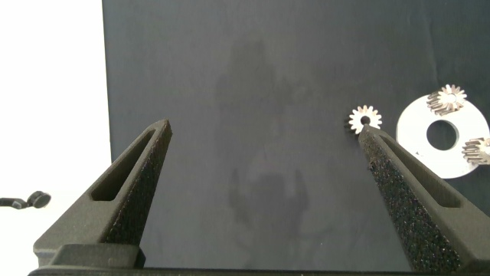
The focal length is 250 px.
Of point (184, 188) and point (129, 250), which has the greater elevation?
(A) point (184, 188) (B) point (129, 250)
(B)
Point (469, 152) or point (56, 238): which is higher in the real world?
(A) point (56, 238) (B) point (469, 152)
(A)
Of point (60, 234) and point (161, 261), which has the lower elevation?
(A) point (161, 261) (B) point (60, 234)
(A)
